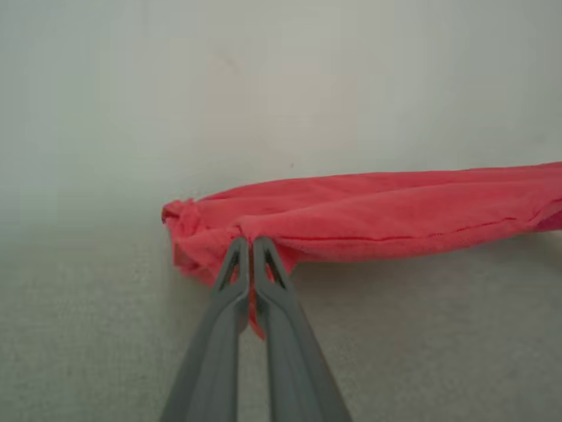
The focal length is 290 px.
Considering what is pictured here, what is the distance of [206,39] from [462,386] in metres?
0.388

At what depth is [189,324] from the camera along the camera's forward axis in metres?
0.163

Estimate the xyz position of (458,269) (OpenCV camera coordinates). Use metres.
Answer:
(0.129, 0.042, 0.227)

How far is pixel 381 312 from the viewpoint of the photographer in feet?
0.624

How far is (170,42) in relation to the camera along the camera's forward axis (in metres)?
0.314

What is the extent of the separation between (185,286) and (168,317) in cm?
2.4

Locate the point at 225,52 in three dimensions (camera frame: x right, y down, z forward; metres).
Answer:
(-0.069, -0.200, 0.349)

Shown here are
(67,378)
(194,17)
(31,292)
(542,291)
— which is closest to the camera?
(67,378)

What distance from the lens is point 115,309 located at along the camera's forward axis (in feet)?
0.530

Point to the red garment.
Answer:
(397,211)

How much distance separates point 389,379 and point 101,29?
0.395m

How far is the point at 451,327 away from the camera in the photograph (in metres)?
0.188

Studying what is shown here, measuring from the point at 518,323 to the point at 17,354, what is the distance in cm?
29.2

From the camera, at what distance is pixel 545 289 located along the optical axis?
8.60 inches

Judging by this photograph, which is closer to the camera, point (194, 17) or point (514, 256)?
point (514, 256)

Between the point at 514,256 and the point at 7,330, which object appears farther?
the point at 514,256

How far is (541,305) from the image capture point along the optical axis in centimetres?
20.7

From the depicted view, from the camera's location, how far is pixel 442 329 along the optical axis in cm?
18.6
